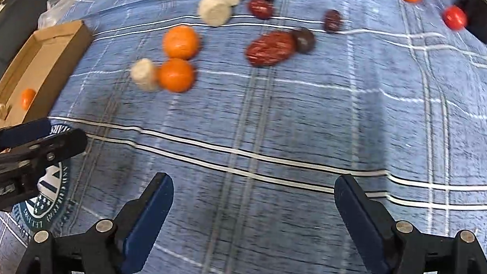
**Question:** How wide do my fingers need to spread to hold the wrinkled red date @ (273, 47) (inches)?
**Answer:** Roughly 1 inch

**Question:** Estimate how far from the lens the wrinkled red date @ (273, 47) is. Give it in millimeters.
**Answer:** Roughly 201 millimeters

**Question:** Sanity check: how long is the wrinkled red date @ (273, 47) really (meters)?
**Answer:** Roughly 0.04 meters

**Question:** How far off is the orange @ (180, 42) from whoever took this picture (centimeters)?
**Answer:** Roughly 22 centimeters

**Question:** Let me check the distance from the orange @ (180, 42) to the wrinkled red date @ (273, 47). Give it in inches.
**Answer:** Roughly 3 inches

